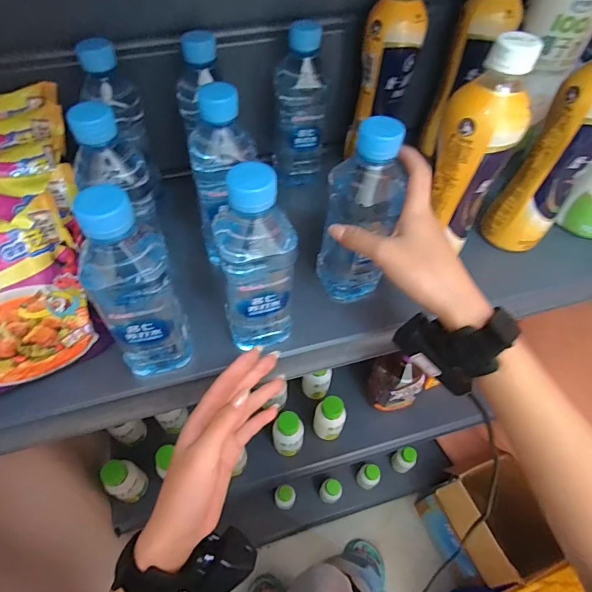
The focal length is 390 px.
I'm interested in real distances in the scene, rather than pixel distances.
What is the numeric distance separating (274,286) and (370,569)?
1.103 meters

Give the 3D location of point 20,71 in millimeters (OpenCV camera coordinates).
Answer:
(-285, -232, 400)

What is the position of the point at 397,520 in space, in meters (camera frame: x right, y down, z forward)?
(0.327, 0.730, 1.277)

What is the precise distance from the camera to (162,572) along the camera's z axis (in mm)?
272

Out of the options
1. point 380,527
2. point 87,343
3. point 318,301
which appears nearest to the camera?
point 87,343

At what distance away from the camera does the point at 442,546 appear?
1.206m

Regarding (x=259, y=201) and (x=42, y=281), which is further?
(x=42, y=281)

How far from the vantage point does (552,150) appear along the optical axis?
1.232ft

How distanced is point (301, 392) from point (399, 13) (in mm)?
672

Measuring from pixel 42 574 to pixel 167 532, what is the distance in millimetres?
294

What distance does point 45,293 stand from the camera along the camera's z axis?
299 millimetres

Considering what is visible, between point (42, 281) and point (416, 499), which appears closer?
point (42, 281)

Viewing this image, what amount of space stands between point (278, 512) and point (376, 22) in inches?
47.35

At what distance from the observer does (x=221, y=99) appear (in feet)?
1.030

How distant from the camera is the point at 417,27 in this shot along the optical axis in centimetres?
42.1

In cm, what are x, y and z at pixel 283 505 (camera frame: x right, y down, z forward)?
(-3.7, 59.8, 110.8)

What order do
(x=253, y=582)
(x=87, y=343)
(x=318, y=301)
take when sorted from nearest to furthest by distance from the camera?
(x=87, y=343), (x=318, y=301), (x=253, y=582)

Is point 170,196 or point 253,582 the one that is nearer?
point 170,196

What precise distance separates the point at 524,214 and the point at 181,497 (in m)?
0.420

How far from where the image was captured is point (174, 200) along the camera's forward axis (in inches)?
19.50

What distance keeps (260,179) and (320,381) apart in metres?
0.620

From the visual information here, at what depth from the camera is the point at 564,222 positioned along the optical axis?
1.584ft

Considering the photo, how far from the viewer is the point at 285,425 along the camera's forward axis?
2.332 ft
